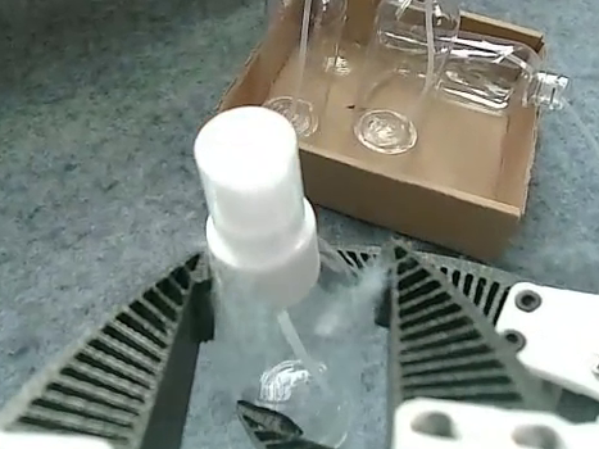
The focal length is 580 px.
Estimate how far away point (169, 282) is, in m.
0.119
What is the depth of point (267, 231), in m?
0.107
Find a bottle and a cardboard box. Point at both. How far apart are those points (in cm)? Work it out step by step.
Bottle: at (417, 25), depth ≈ 29.0 cm
Cardboard box: at (454, 193), depth ≈ 27.4 cm
Offset across the image ≈ 8.4 cm
Depth offset = 29.0 - 27.4 = 1.6 cm
Distance = √(offset across the image² + depth offset²) = √(8.4² + 1.6²) = 8.6 cm
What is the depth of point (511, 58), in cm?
31.7
